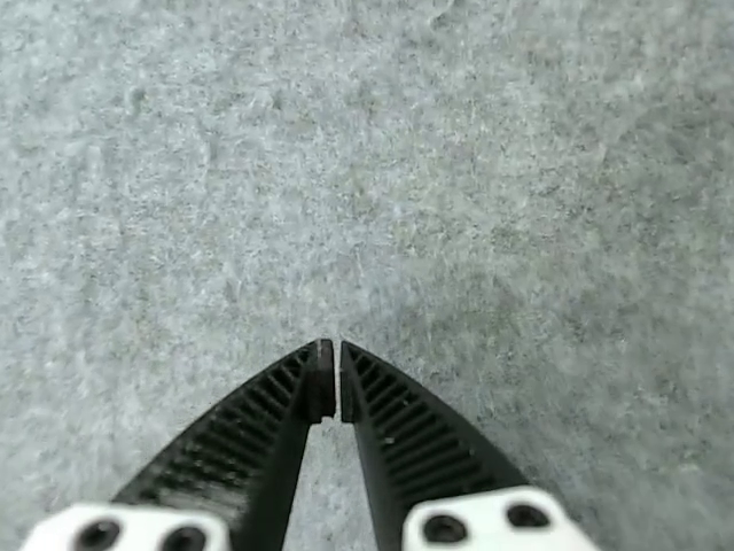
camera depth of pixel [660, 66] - 0.152 metres
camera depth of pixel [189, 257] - 0.170 metres
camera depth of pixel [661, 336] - 0.138 metres
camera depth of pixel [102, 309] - 0.173 metres
